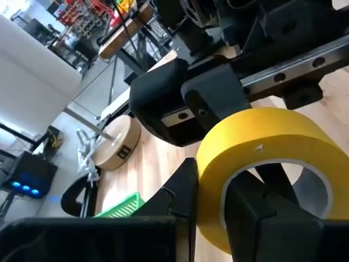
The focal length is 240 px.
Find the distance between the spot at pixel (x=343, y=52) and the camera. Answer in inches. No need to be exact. 5 inches
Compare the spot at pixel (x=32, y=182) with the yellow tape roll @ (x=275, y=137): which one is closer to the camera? The yellow tape roll @ (x=275, y=137)
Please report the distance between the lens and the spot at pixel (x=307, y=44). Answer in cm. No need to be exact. 12 centimetres
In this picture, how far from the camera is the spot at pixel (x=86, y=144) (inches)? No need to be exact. 23 inches
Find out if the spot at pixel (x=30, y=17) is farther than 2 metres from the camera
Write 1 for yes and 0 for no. 1
